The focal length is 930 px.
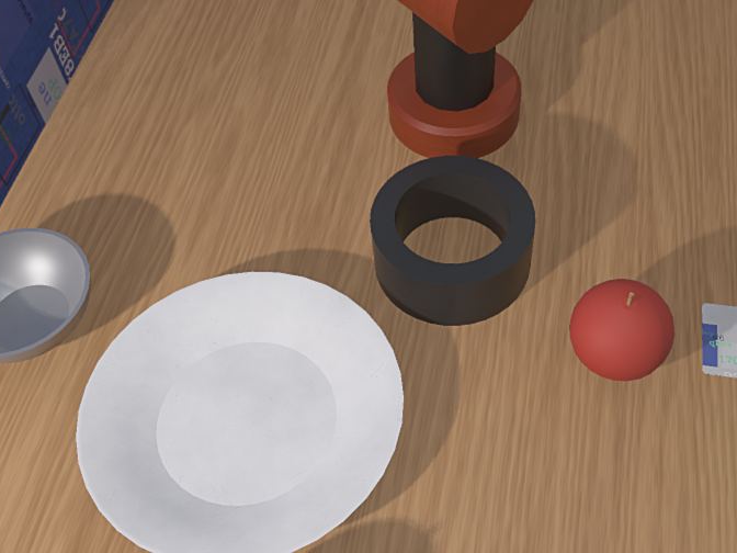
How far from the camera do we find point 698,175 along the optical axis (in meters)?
0.67

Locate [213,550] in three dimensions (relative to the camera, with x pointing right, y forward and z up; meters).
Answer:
(-0.086, 0.516, -0.151)

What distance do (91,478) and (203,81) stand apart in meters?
0.35

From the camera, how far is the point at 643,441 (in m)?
0.55

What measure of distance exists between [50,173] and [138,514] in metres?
0.30

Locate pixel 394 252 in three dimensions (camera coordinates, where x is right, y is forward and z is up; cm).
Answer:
(1.7, 59.0, 1.5)

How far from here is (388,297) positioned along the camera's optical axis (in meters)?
0.63

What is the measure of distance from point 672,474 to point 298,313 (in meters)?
0.25

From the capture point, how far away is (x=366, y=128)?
72.2 cm

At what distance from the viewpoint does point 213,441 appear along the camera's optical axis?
0.57 metres

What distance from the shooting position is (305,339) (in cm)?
60.6

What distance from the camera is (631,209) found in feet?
2.16

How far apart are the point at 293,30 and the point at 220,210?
0.659 ft

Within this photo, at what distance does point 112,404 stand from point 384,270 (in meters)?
0.19

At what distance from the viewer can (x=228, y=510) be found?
21.42 inches

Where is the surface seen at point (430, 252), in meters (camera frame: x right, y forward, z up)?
(0.044, 0.648, 0.017)

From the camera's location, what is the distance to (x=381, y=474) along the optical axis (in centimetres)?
53.0
